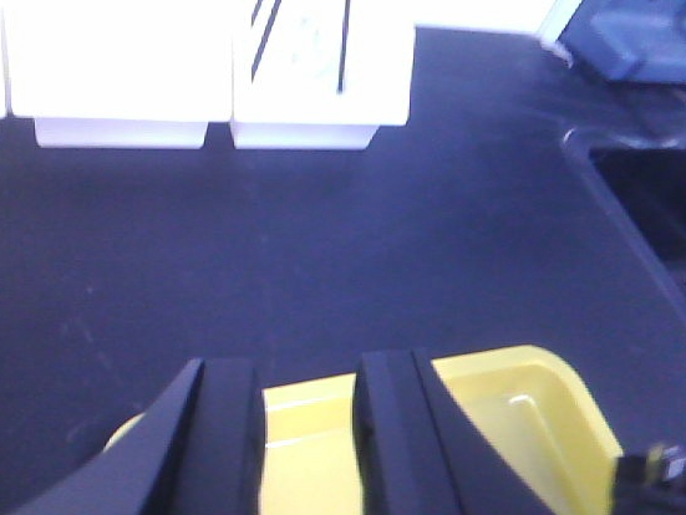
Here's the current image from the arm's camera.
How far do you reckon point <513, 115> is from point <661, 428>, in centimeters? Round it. About 36 cm
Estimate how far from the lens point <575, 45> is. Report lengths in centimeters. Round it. About 81 cm
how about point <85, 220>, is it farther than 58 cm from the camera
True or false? False
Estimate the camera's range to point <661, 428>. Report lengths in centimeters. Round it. About 50 cm
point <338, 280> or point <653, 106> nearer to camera Point <338, 280>
